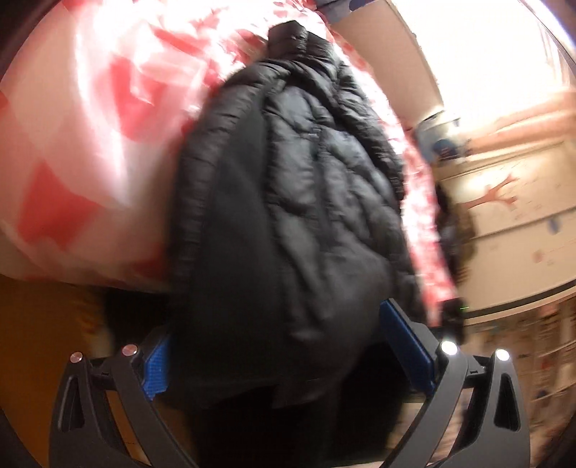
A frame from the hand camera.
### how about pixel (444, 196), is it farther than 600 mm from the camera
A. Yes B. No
A.

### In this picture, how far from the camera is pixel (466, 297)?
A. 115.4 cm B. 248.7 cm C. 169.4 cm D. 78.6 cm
A.

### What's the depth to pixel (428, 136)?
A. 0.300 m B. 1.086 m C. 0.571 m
B.

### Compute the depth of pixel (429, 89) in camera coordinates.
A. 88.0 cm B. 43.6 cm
A.

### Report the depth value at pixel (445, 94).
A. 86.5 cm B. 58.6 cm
A.

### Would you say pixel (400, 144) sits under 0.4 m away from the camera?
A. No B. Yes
A.

